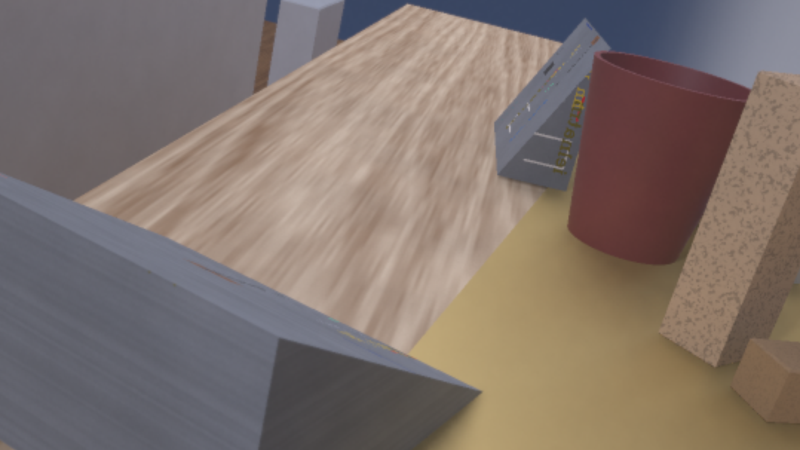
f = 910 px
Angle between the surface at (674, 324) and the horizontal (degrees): 90°
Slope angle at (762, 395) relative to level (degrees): 90°
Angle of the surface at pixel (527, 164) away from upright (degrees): 0°
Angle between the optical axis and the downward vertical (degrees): 70°
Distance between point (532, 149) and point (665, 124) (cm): 12.9 cm
